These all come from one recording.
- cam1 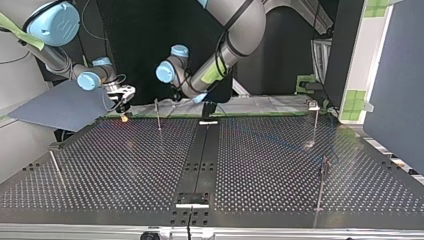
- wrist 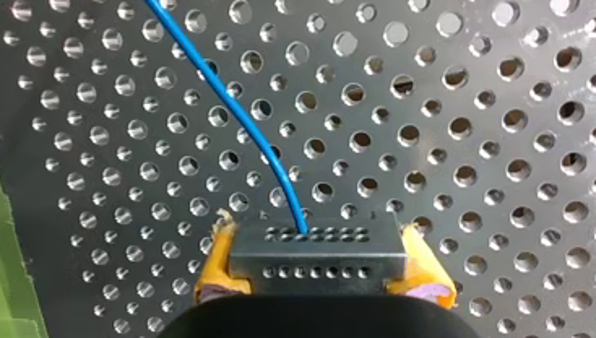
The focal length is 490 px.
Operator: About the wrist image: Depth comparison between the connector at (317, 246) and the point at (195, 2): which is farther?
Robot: point at (195, 2)
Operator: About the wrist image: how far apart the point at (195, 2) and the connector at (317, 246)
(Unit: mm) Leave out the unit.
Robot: 134
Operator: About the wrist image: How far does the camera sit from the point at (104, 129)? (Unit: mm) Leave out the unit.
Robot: 231
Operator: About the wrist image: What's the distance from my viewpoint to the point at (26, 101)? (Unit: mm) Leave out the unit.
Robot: 235
